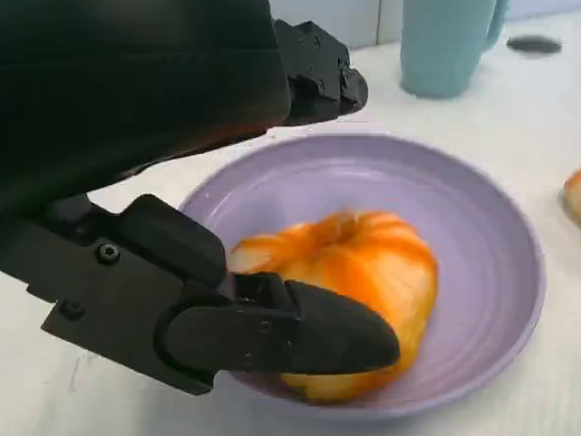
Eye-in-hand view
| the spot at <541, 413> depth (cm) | 15.0 |
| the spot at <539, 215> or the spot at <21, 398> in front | spot at <21, 398> |
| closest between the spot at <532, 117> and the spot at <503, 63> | spot at <532, 117> |
